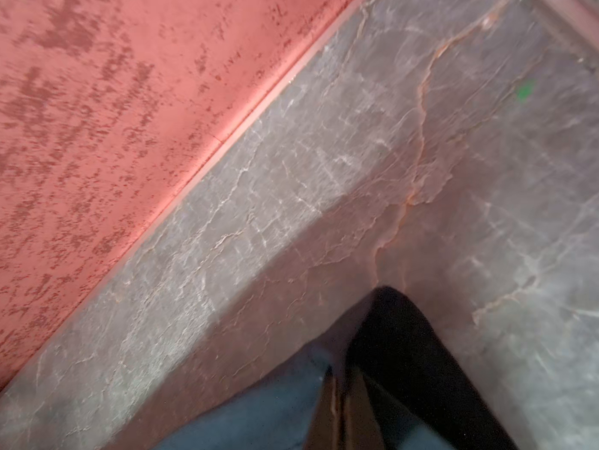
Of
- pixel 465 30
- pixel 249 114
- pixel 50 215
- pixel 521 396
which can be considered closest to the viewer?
pixel 521 396

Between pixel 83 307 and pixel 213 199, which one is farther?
pixel 83 307

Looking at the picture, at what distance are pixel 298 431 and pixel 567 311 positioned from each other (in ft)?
0.43

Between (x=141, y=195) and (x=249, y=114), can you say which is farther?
(x=141, y=195)

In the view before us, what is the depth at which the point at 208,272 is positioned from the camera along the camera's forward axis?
0.27 metres

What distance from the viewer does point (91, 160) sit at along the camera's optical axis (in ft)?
0.87

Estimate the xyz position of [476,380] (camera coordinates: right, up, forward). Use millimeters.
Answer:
(88, -72, 132)

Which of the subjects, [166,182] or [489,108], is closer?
[489,108]

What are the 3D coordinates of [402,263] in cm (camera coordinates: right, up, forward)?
(6.0, -2.1, 16.1)

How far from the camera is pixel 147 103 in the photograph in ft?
0.78

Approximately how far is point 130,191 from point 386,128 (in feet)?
0.84

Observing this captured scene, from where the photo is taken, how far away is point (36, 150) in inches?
9.45

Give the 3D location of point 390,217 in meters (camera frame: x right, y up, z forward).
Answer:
(0.056, 0.004, 0.168)

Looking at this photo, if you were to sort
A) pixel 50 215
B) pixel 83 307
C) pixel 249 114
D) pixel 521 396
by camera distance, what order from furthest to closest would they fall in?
pixel 83 307
pixel 50 215
pixel 249 114
pixel 521 396

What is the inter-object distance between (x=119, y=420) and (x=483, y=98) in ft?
1.40

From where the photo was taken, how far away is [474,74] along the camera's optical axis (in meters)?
0.15

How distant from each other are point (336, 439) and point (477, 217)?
12.1 cm

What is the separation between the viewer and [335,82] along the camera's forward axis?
0.665 ft

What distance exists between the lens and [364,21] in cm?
19.3

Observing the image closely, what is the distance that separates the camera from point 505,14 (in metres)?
0.14

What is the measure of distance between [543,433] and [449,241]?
3.49 inches

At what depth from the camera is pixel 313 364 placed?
12.4 cm

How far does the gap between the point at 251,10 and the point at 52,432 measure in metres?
0.54
